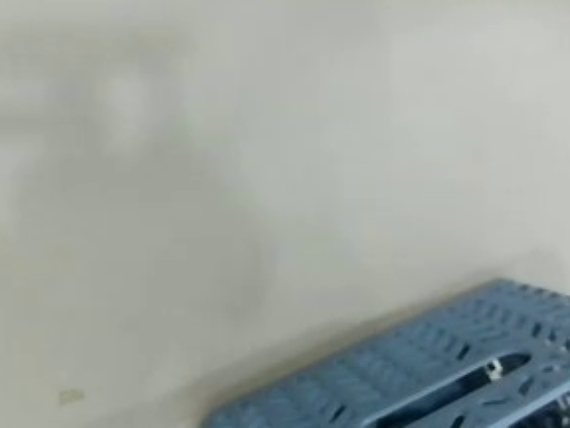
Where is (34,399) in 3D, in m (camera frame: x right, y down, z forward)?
(-0.115, 0.086, 0.311)

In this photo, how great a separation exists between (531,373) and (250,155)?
0.512 feet

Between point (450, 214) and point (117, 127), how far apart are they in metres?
0.174

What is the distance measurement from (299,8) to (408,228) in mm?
121

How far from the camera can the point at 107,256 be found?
1.031 ft

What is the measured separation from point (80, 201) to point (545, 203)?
9.81 inches

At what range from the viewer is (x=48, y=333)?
0.310 m

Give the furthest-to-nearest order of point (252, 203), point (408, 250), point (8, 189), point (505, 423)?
point (408, 250) → point (252, 203) → point (8, 189) → point (505, 423)

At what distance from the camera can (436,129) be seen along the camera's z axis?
35.6 cm

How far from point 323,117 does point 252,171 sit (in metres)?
0.043

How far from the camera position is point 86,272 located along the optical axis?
31.2cm

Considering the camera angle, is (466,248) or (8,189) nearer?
(8,189)

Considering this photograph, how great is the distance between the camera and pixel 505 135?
371mm

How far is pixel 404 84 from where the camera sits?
13.69 inches

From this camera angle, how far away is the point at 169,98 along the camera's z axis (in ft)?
1.033

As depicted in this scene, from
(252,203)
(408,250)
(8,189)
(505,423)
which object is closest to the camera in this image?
(505,423)

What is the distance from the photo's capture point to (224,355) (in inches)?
13.32

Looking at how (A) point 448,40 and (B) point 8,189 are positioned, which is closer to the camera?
(B) point 8,189

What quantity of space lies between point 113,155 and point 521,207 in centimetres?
21.8

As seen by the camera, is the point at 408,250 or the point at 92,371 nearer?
the point at 92,371

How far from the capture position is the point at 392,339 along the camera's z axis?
0.354 meters

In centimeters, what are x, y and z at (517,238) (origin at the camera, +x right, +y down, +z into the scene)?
(12.9, 1.2, 38.4)

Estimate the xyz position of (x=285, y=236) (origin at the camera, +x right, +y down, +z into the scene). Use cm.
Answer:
(0.1, 1.1, 33.9)
